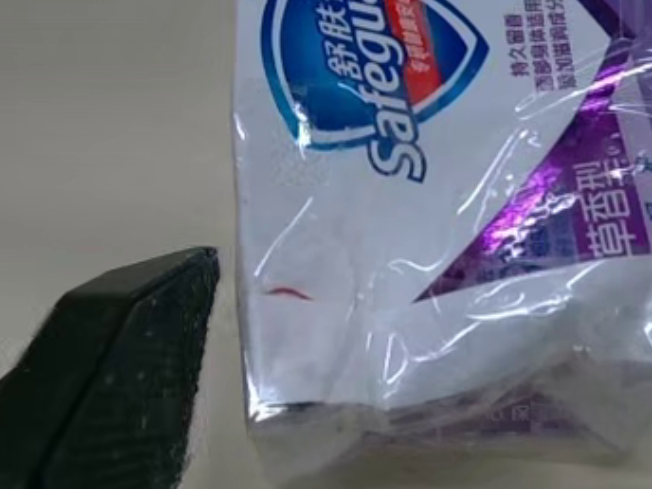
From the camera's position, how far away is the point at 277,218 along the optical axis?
8.7 cm

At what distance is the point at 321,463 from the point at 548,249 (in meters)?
0.04

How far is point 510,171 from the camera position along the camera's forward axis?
8.9cm

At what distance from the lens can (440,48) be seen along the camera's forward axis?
0.10 m

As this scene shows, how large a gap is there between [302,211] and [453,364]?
25mm

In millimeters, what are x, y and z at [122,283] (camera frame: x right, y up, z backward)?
(-23, -4, -87)

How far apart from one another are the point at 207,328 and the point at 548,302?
0.162 ft

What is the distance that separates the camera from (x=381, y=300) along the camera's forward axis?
83 mm

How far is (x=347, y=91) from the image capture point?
0.10 m

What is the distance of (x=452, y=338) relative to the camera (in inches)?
3.18

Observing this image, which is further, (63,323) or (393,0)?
(393,0)

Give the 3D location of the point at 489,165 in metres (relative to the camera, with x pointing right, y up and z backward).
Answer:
(0.020, 0.010, -0.090)

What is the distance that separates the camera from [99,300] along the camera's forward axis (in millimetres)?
79

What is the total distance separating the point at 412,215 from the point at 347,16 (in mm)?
31

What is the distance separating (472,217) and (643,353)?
0.96 inches

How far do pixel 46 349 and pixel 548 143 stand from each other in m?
0.06

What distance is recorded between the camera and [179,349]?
93 mm

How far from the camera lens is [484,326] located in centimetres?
8.1

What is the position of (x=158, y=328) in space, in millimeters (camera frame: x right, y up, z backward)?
(-18, -9, -85)
